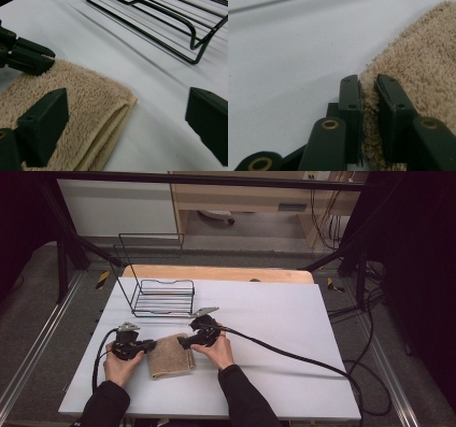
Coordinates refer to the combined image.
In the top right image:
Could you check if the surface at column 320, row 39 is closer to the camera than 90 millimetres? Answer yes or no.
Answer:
No
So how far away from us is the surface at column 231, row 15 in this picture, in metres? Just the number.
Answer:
0.125
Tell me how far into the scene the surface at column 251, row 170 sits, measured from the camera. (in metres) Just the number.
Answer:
0.054
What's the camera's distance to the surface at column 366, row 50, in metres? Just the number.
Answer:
0.132
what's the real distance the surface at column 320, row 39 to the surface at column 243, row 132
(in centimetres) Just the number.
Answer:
6.9
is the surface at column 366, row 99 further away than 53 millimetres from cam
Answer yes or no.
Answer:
Yes
